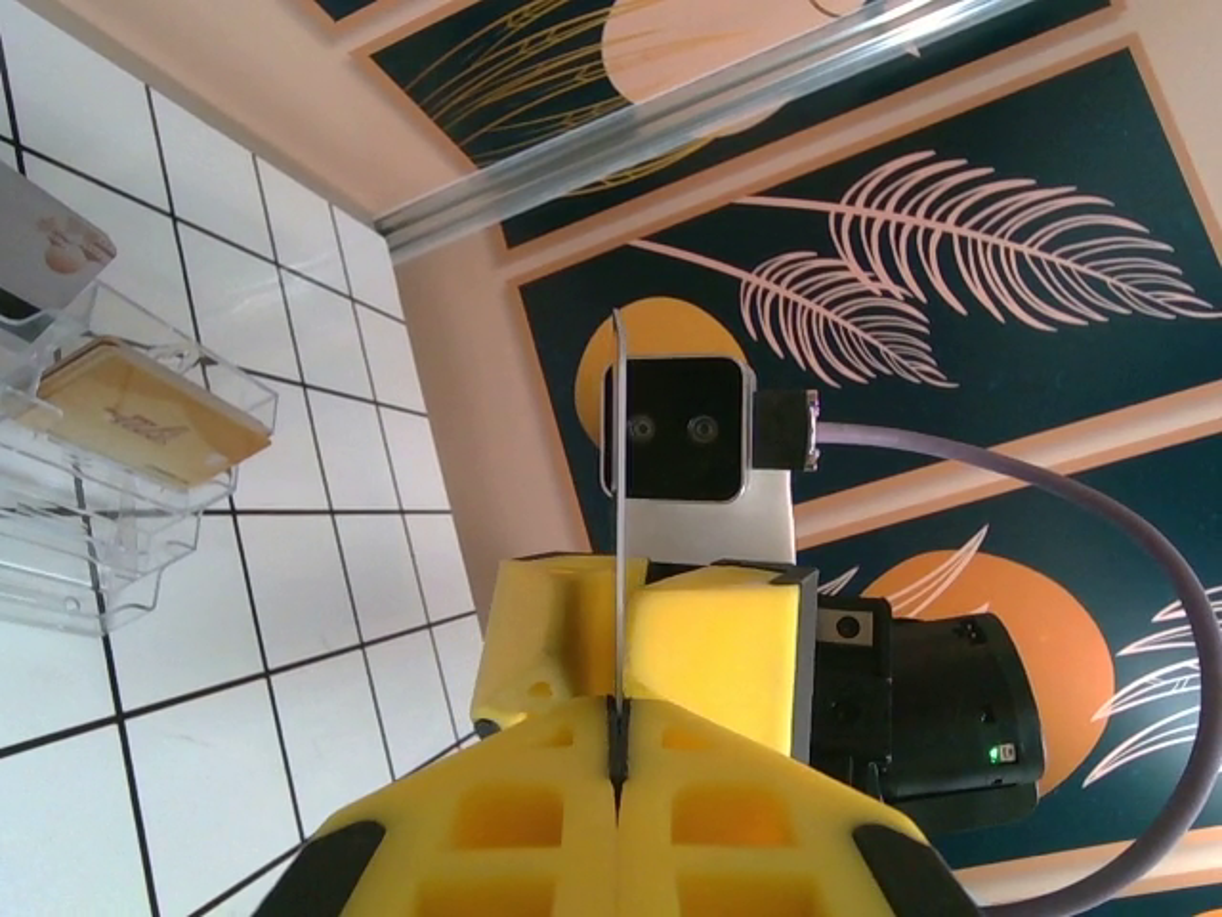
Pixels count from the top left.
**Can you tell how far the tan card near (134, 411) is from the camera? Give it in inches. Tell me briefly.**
From the lens, the tan card near (134, 411) is about 12.4 inches away.

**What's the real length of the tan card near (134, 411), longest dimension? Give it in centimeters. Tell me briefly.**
The longest side of the tan card near (134, 411) is approximately 8.9 centimeters.

